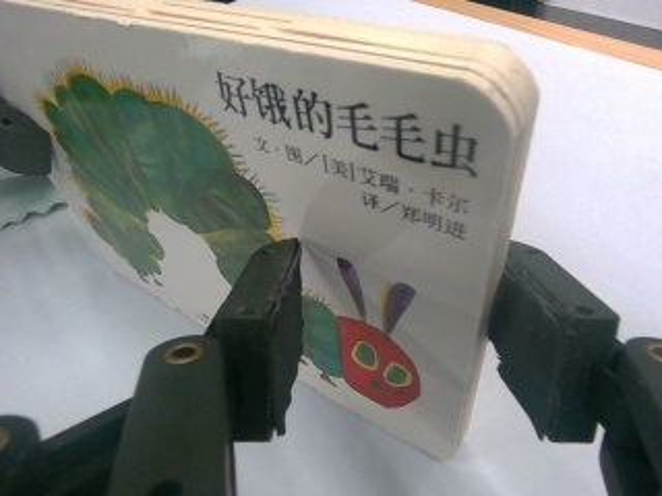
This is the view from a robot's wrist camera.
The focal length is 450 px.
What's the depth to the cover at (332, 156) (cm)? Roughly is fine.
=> 7 cm
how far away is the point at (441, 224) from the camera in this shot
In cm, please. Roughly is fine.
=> 7 cm
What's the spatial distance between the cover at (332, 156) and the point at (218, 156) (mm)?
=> 30 mm
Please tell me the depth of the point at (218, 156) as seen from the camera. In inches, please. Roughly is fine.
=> 4 in
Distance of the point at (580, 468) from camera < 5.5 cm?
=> Nope
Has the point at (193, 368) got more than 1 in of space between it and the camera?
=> Yep
